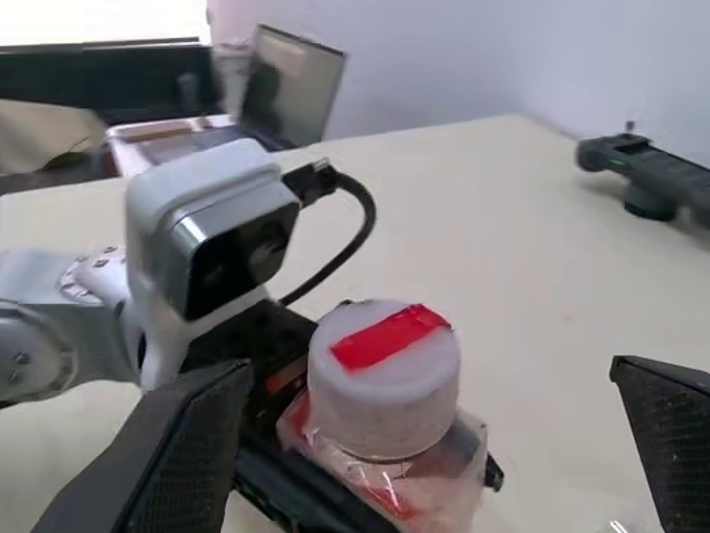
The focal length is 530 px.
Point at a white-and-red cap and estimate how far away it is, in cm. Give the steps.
Position in the image: (384, 358)
Edge pixels: (380, 457), (387, 301)
Apparent span = √((387 - 380)² + (457 - 301)²) = 156 px
Physical span ≈ 4.0 cm
Depth = focal length · physical span / apparent span = 530 · 4.0 / 156 = 13.6 cm
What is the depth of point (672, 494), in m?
0.08
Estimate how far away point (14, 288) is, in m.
0.24
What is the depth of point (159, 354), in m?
0.20
